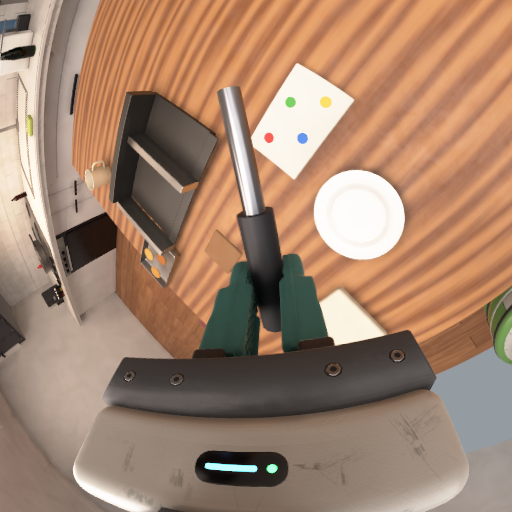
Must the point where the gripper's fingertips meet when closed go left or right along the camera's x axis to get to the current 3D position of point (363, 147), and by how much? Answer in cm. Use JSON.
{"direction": "right", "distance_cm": 18.1}

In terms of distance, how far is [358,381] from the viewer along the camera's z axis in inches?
1.94

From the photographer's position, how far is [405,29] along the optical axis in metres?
0.217

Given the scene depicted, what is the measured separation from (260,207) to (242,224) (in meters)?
0.012

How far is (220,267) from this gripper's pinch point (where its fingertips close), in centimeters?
57.1

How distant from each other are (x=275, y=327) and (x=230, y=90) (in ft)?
0.439

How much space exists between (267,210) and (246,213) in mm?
11

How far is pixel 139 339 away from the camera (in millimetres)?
3575

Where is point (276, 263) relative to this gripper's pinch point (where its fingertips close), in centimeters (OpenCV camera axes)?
(0.2, -0.9, -2.4)

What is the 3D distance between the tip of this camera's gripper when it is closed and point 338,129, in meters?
0.357

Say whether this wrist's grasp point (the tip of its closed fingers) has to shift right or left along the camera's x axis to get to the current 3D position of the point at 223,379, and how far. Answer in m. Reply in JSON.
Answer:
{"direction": "left", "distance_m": 0.018}

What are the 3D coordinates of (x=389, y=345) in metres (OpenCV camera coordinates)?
(0.036, 0.024, 0.056)

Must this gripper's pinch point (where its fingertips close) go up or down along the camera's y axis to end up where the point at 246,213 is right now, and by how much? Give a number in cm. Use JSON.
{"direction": "up", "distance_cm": 3.5}

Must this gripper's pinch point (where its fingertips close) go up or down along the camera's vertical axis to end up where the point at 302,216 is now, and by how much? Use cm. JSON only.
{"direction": "up", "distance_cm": 9.6}

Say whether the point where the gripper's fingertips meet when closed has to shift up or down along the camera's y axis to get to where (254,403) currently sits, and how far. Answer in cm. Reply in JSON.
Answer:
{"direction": "down", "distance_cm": 2.2}

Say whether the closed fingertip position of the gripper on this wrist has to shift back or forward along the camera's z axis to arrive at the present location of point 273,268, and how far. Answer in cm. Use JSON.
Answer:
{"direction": "back", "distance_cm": 2.4}

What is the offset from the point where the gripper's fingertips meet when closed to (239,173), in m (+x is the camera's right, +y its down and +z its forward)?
(-0.017, -0.053, -0.041)

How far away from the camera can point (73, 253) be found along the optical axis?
216.7 centimetres

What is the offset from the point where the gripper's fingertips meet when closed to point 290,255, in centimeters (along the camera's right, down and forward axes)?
(1.1, -1.3, -1.2)

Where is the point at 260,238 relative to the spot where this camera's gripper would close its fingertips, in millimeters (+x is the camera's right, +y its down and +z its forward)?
(-7, -22, -32)
